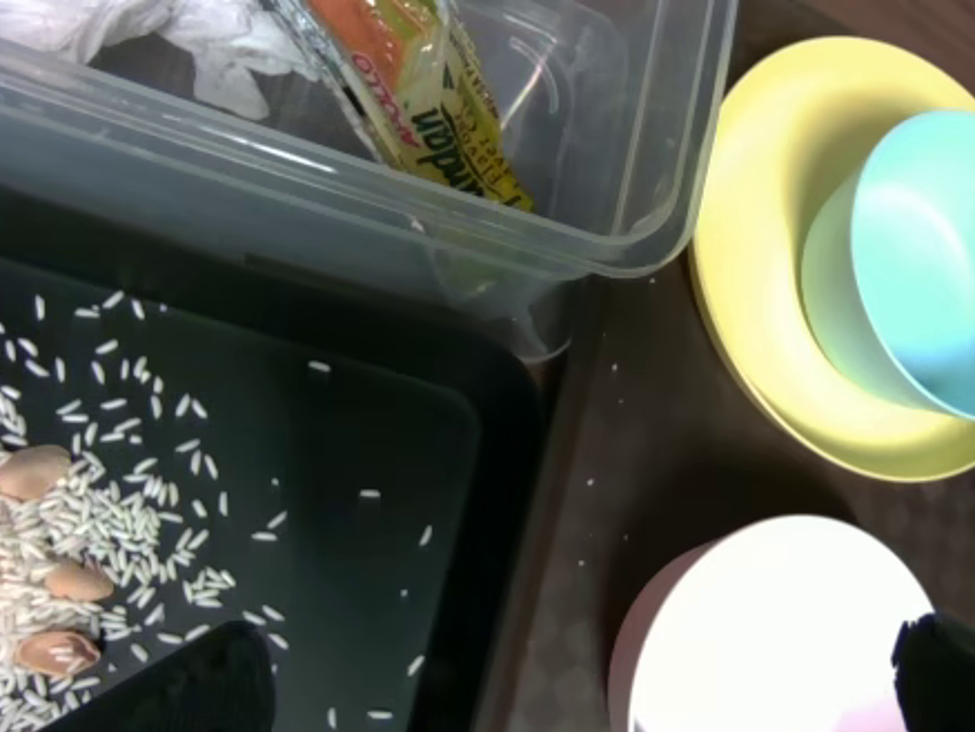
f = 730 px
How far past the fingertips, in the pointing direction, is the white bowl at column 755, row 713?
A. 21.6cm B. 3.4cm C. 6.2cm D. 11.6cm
D. 11.6cm
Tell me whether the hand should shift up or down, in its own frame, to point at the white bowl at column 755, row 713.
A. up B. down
B. down
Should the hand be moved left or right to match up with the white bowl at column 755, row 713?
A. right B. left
A. right
